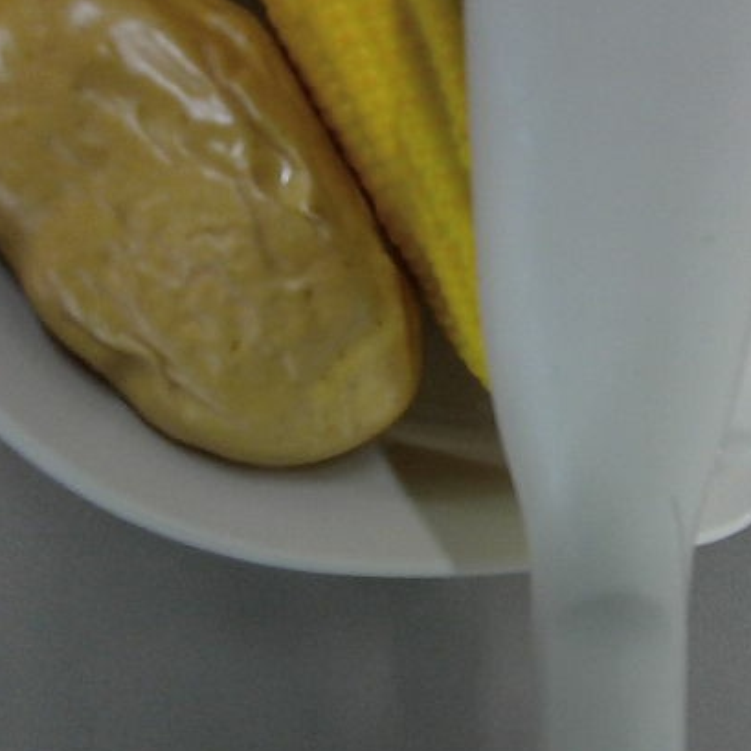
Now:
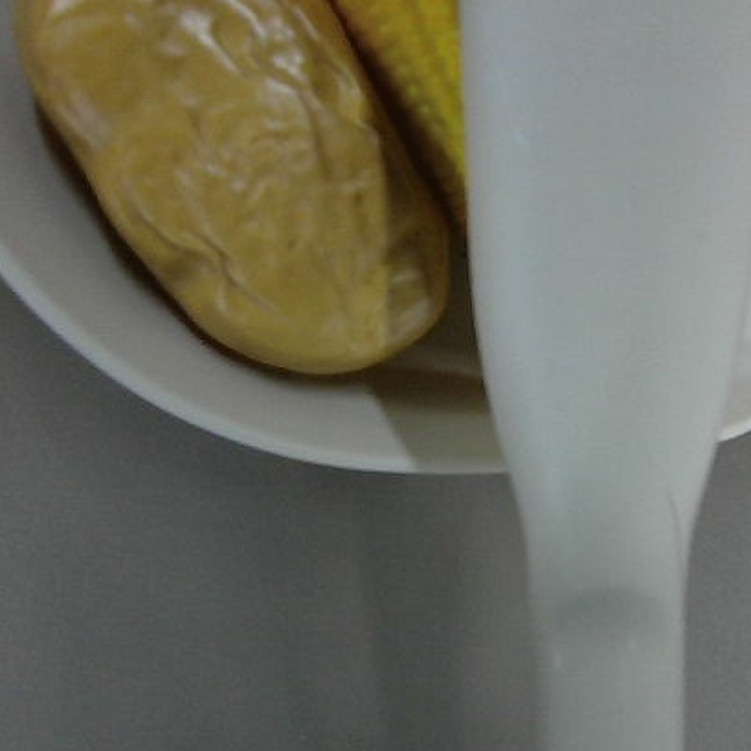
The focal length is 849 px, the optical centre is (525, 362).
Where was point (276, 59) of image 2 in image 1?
moved
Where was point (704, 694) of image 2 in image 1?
out of view
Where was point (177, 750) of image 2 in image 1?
out of view
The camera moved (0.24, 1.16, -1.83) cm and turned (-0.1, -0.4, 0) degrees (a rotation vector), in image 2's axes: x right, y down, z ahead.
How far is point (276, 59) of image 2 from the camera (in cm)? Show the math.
Same point in image 1: it moved, so can't triangulate
Depth ≈ 15.3 cm
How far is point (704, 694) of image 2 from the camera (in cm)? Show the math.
Same point in image 1: out of view, so can't triangulate
Depth ≈ 25.5 cm
